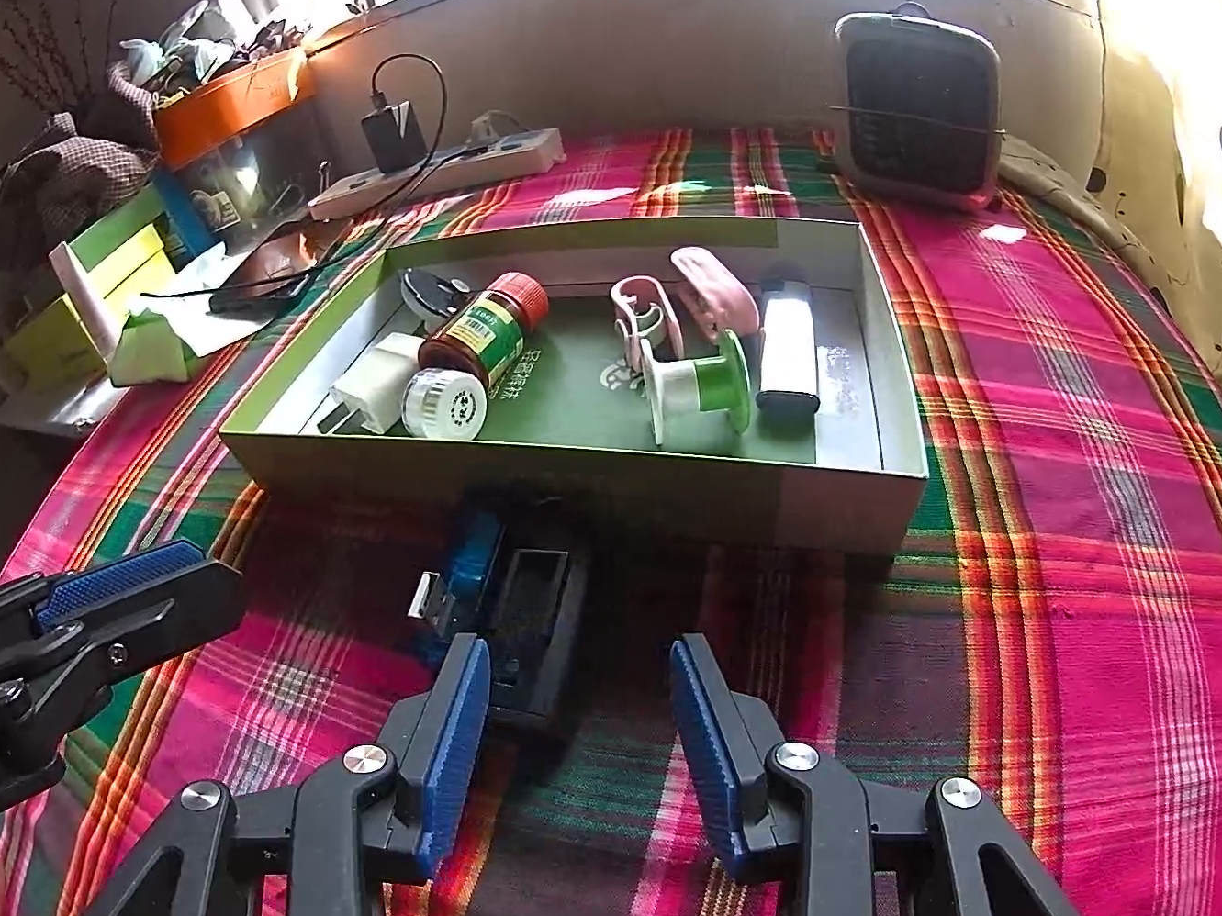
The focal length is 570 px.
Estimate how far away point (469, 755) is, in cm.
9.2
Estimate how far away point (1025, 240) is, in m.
0.248
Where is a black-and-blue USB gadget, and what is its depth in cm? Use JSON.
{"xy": [505, 609], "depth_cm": 14.0}
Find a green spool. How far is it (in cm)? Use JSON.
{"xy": [698, 394], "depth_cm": 16.7}
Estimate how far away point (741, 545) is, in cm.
15.6
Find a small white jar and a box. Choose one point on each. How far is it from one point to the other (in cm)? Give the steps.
Small white jar: at (445, 407), depth ~ 18.9 cm
Box: at (913, 435), depth ~ 12.9 cm
Difference across the image ~ 13.5 cm
Depth difference = 18.9 - 12.9 = 6.0 cm
Total distance = sqrt(difference across the image**2 + depth difference**2) = sqrt(13.5**2 + 6.0**2) = 14.8 cm
